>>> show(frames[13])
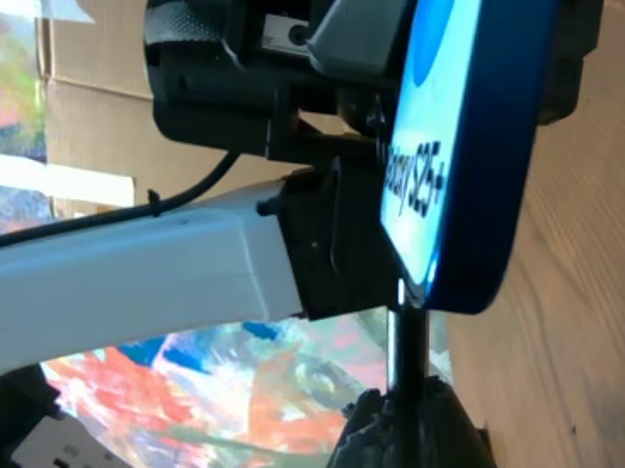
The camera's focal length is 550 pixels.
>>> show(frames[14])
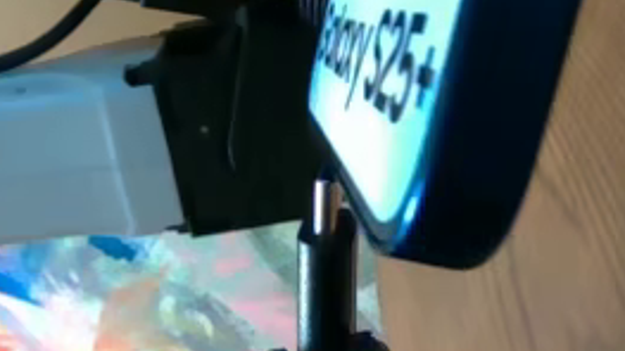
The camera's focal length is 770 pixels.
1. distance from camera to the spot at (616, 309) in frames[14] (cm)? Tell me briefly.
I'd say 33.8 cm.
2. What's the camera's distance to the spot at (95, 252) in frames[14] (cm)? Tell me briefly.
It's 95.8 cm away.
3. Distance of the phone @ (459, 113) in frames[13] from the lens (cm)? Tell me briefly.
4.9 cm or so.
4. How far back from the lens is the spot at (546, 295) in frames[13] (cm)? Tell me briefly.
Around 43.4 cm.
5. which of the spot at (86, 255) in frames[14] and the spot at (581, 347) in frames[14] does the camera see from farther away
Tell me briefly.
The spot at (86, 255) in frames[14] is the farther one.
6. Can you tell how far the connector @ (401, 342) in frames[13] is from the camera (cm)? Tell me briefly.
Its depth is about 9.0 cm.
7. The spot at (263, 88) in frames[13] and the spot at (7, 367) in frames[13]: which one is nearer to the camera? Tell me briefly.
the spot at (263, 88) in frames[13]
